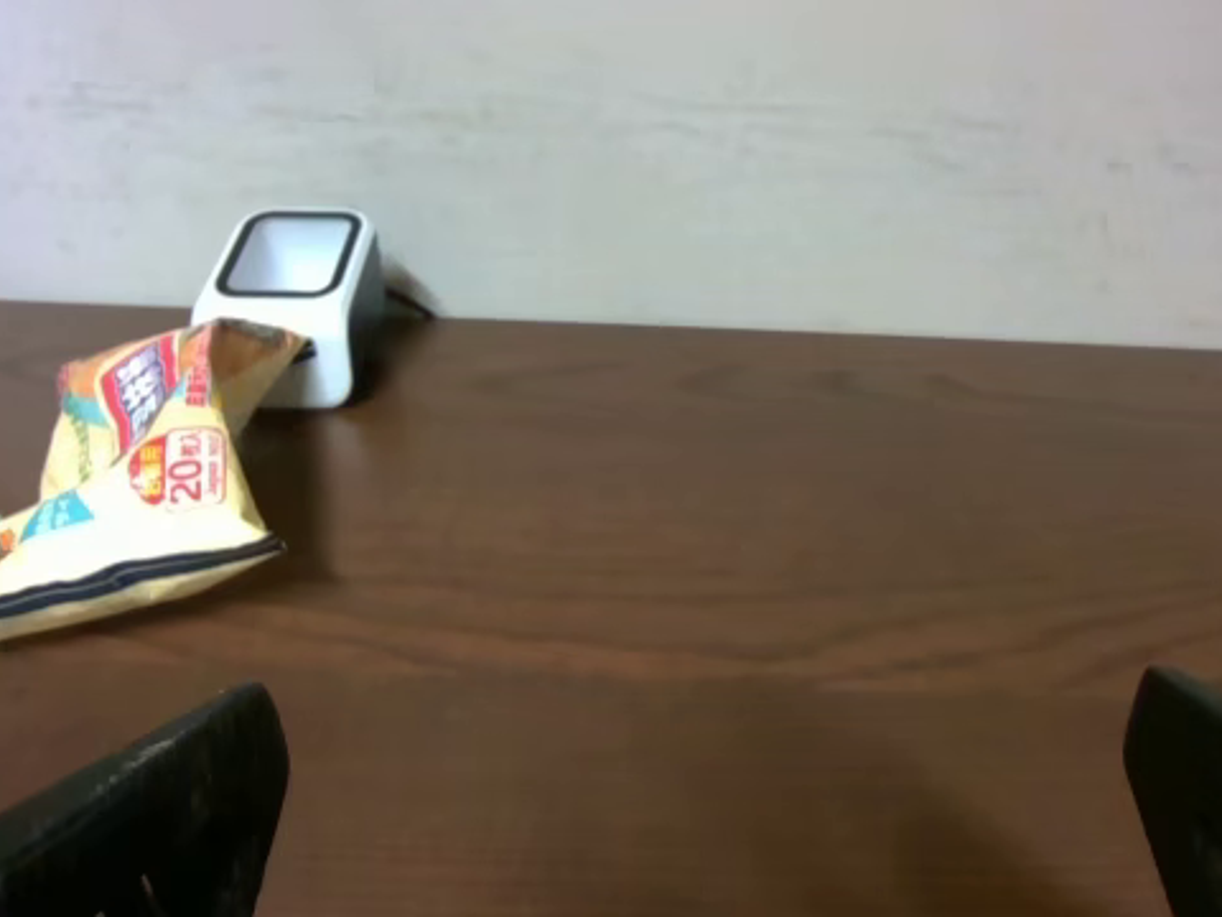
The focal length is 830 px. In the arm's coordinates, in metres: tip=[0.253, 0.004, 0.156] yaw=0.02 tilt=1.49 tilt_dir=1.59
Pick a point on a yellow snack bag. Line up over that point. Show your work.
Yellow snack bag: at (143, 531)
Going straight down, the gripper lands: below the image
Error right in the image ≈ -0.202 m
Error up in the image ≈ 0.184 m
Image right, in the arm's axes = (cos(yaw), sin(yaw)) = (cos(0.02), sin(0.02)) = (1.000, 0.020)
Image up, in the arm's axes = (-sin(yaw), cos(yaw)) = (-0.020, 1.000)
Move = error right × image right + error up × image up = -0.202 × (1.000, 0.020) + 0.184 × (-0.020, 1.000) = (-0.206, 0.180) m
New position = tip + move = (0.253, 0.004) + (-0.206, 0.180) = (0.047, 0.184) m
Distance to move = √((-0.206)² + 0.180²) = 0.274 m
Lined up before moving (within 0.02 m)? 0.274 ≥ 0.02, so no
